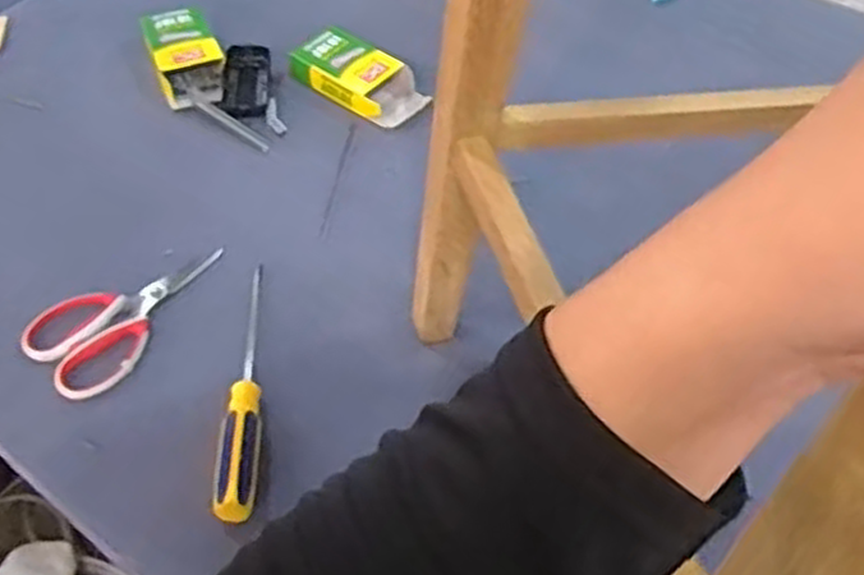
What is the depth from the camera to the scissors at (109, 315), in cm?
80.9
